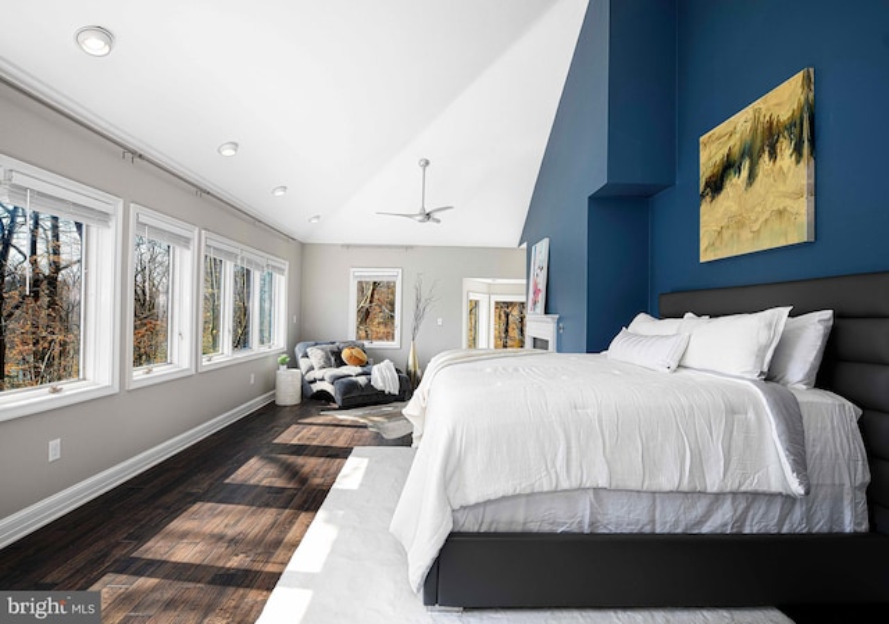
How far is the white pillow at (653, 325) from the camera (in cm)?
286.1
